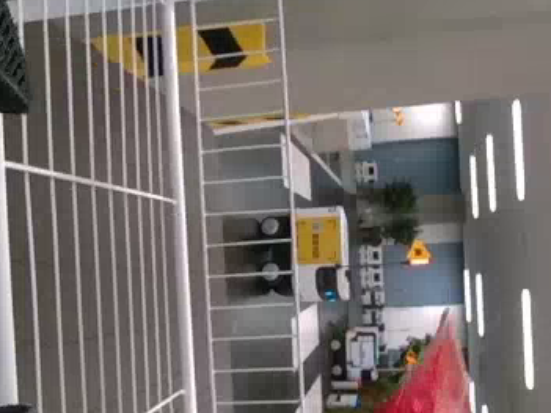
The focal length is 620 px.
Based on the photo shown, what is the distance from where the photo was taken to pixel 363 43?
61.77 inches

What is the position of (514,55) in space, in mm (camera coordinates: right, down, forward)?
(661, -416, 1746)

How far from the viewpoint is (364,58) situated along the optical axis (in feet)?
5.570

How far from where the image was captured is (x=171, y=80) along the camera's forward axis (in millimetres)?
540

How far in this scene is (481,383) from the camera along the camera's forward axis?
9261 millimetres

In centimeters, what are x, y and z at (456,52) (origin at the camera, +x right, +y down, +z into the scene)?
(48.3, -41.0, 168.8)

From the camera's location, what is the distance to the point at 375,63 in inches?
68.32

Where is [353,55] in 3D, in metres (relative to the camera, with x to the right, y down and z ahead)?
(0.206, -0.394, 1.661)

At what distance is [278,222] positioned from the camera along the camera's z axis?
4.994 m

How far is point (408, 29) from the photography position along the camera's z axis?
59.84 inches

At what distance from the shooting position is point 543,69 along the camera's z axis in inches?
75.08

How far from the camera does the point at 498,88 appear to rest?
2.097m
